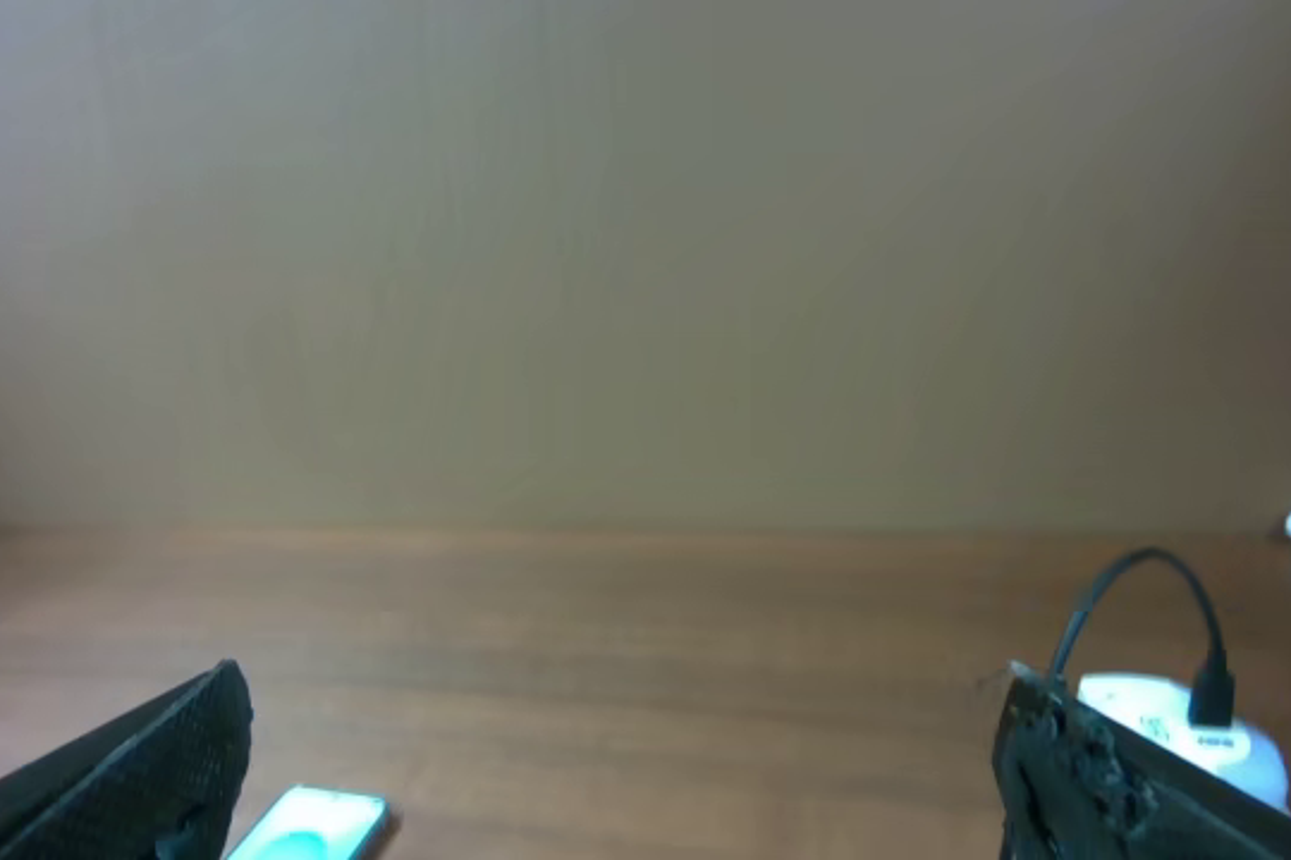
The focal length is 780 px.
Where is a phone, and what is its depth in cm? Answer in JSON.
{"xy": [323, 825], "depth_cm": 40.0}
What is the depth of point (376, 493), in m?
0.757
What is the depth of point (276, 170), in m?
0.661
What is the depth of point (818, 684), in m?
0.477
